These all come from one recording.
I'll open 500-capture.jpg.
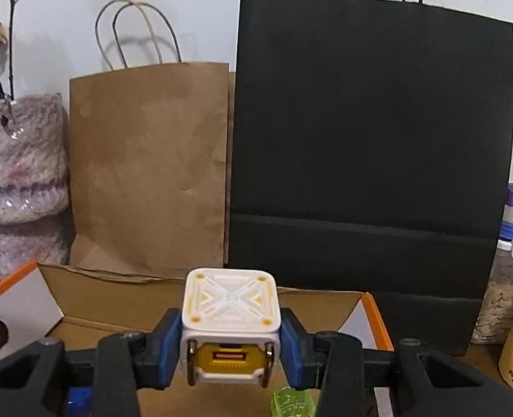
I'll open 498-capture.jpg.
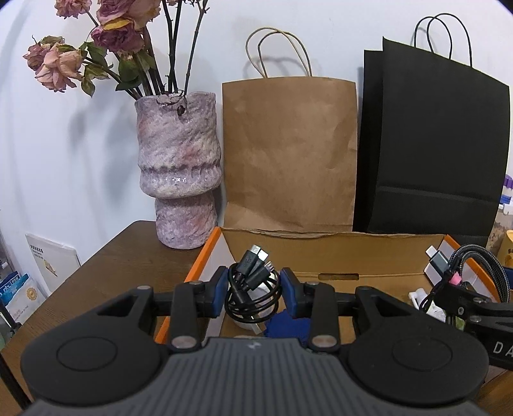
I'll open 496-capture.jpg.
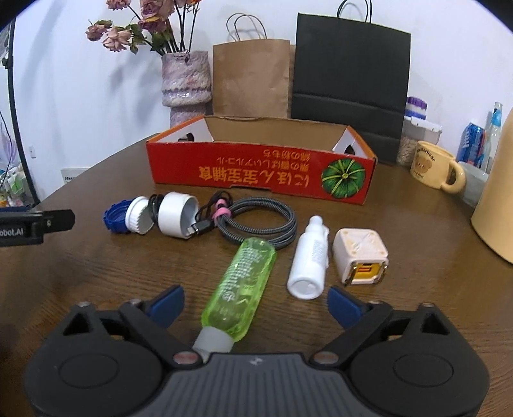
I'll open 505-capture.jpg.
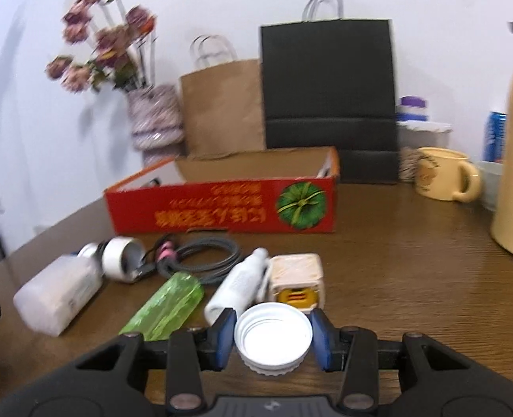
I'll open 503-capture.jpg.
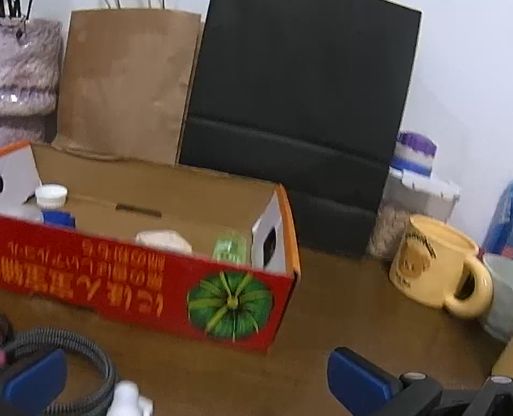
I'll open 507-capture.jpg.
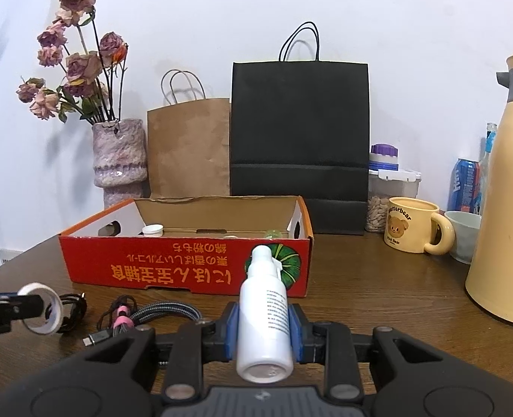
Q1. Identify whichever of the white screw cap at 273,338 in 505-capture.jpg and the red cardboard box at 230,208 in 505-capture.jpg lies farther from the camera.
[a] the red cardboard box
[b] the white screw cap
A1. [a] the red cardboard box

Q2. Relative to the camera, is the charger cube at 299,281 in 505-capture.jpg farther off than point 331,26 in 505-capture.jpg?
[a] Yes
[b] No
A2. [b] No

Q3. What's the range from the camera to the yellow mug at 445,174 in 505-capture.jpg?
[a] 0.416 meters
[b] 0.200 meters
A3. [a] 0.416 meters

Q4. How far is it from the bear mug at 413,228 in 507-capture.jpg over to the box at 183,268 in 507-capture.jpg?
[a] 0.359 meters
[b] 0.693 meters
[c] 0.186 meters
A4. [a] 0.359 meters

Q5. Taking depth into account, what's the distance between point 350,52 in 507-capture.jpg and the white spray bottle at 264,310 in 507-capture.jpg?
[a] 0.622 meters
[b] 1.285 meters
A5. [a] 0.622 meters

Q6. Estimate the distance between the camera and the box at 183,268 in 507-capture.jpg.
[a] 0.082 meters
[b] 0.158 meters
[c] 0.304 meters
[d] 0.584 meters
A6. [c] 0.304 meters

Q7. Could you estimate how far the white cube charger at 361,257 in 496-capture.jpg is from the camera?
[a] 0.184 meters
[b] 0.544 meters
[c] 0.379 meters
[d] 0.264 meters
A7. [a] 0.184 meters

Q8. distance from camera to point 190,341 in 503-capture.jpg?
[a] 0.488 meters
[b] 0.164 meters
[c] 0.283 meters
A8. [c] 0.283 meters

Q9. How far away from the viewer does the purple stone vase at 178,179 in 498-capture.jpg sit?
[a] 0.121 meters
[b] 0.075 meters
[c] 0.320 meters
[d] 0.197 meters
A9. [c] 0.320 meters

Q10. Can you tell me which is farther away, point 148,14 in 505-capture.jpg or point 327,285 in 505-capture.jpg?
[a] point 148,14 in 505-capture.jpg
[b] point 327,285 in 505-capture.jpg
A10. [a] point 148,14 in 505-capture.jpg

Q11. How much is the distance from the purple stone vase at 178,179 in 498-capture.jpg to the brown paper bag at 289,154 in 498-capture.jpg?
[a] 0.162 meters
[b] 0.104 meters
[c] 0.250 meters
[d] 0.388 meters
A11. [a] 0.162 meters

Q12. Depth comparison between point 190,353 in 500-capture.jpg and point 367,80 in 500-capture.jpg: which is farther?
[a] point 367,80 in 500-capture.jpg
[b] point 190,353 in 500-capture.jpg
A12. [a] point 367,80 in 500-capture.jpg

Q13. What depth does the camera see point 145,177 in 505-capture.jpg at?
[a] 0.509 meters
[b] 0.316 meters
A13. [a] 0.509 meters

